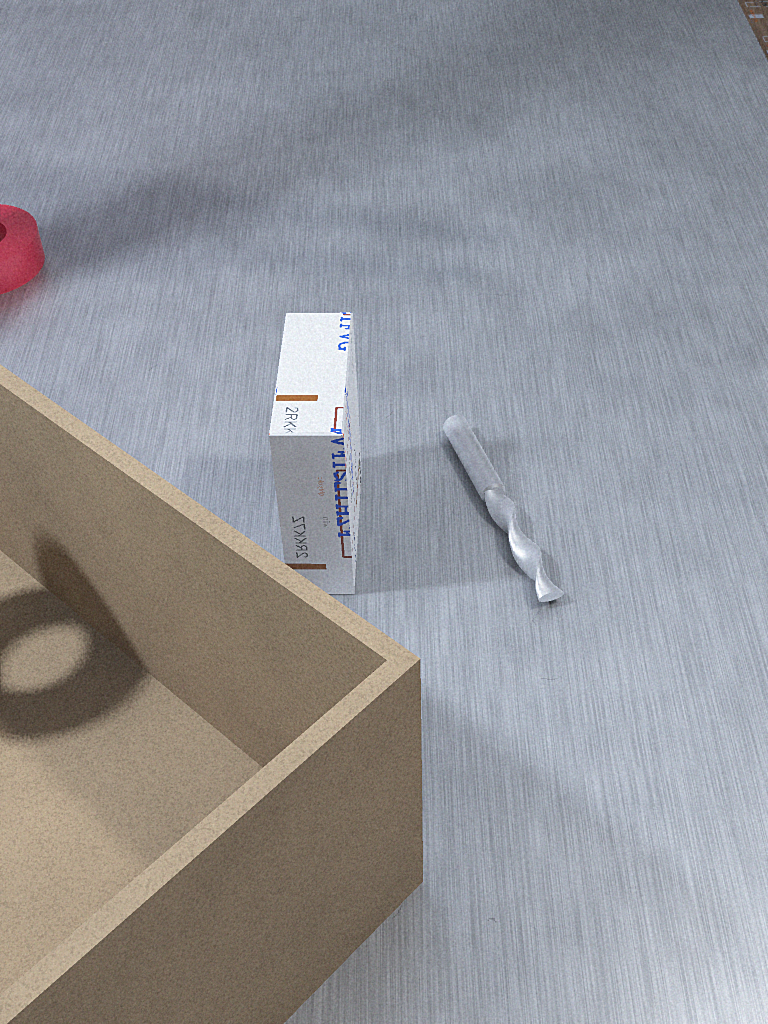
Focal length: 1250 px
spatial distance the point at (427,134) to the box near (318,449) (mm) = 397
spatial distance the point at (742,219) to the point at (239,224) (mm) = 287
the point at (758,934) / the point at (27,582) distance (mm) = 314
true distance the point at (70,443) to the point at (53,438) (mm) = 12
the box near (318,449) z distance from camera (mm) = 461
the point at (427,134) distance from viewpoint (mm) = 791
